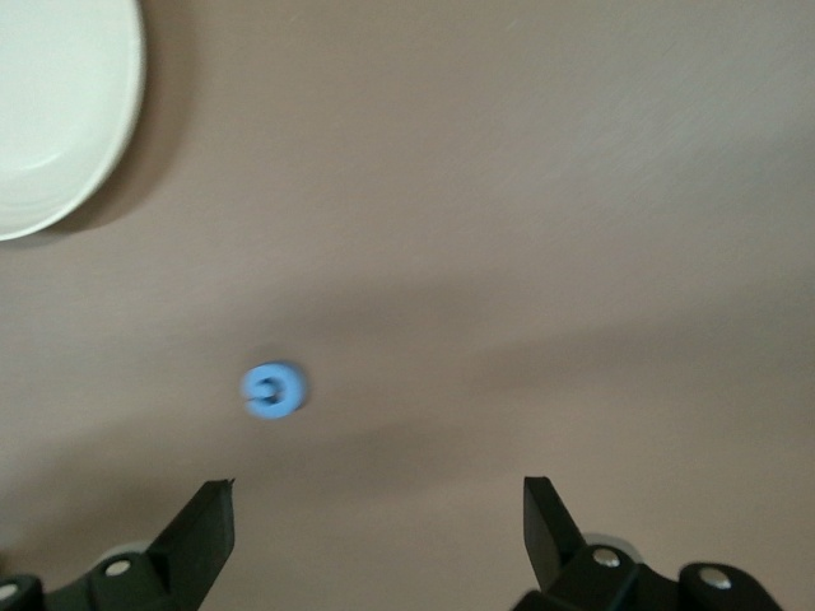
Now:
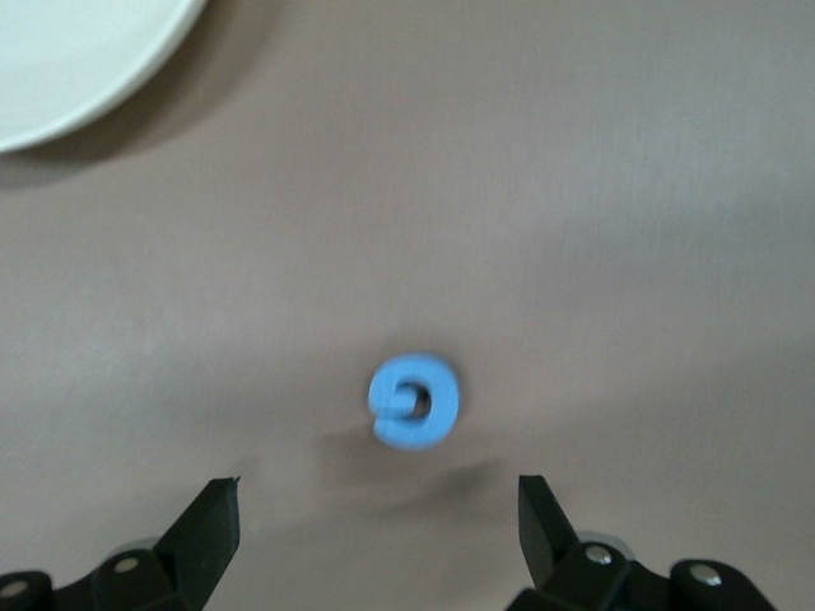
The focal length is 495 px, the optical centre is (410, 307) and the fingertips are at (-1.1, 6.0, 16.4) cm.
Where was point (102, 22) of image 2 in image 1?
[73, 138]
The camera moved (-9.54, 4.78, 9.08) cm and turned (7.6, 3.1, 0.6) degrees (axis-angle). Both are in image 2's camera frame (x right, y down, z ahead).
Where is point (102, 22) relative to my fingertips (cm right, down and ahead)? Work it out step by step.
In image 1: (73, 138)
Lens distortion: small
With the camera's turn undone = (73, 138) rotated by (-7.6, -3.1, -0.6) degrees = (44, 207)
Disparity in y = 207 − 22 = 185 px
Pixels from centre = 207 − 307 = -100 px
Depth = (focal length × move down − pixels from centre × move ahead) ÷ disparity = (495 × 4.78 − (-100) × 9.08) ÷ 185 = (2366.1 − (-908)) ÷ 185 = 3274.1 ÷ 185 = 17.7 cm
Right of the camera ≈ -11.2 cm
Down from the camera ≈ -10.3 cm
Offset = (right, down, depth) − fingertips = (-11.2, -10.3, 17.7) − (-1.1, 6.0, 16.4) = (-10.1, -16.3, 1.3) cm
Is that point where the fingertips would close? no
